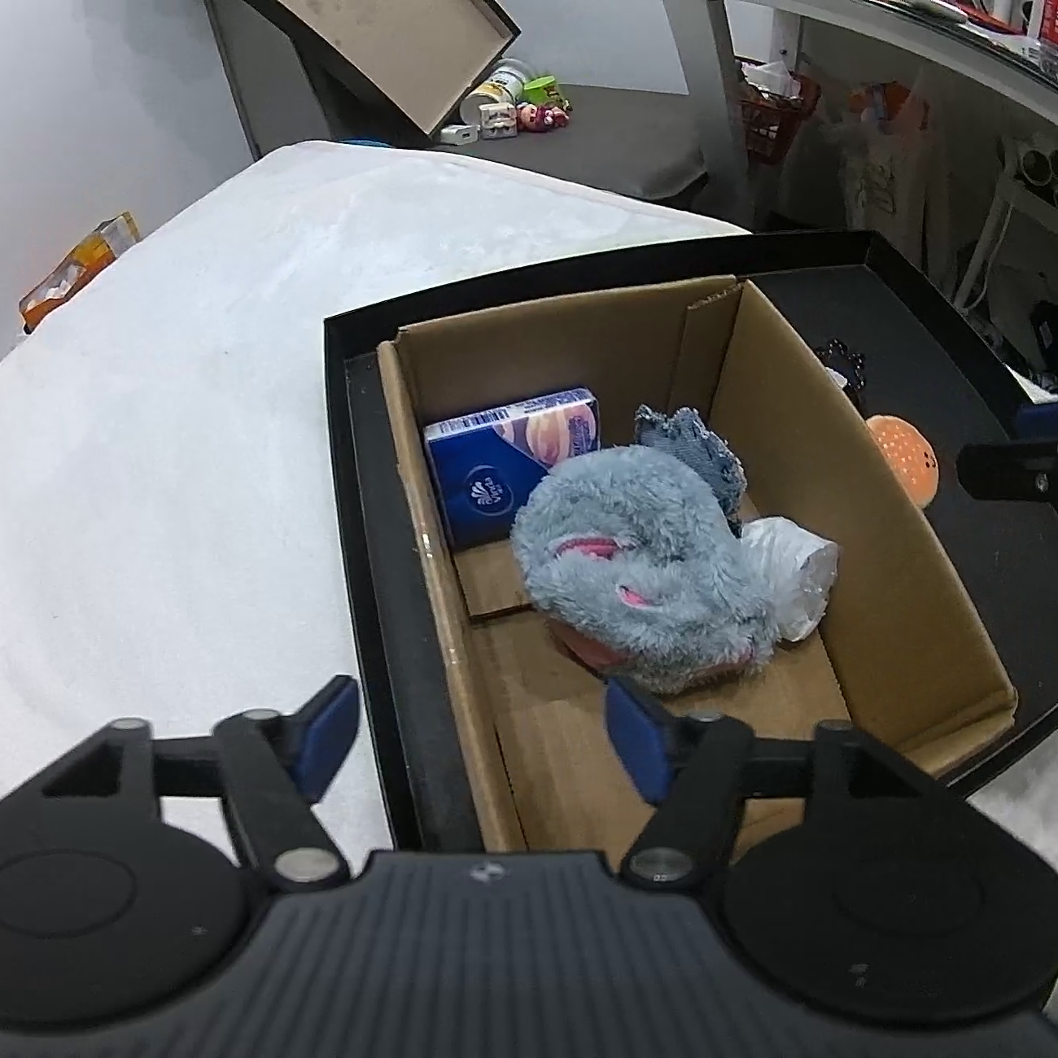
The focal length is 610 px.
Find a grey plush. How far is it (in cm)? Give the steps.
Location: (675, 553)
Opposite edges: (573, 458), (698, 682)
Span in pixels = sqrt((698 - 573)^2 + (682 - 458)^2) = 257 px
True span: about 9.1 cm
Distance from the camera = focal length * true span / span in pixels = 610 * 9.1 / 257 = 21.6 cm
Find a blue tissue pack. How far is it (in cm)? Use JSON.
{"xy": [490, 456], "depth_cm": 24.3}
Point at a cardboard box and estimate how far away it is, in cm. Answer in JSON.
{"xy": [901, 659], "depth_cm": 17.4}
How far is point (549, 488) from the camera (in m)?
0.218
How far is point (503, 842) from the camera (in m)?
0.130
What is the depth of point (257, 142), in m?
1.380
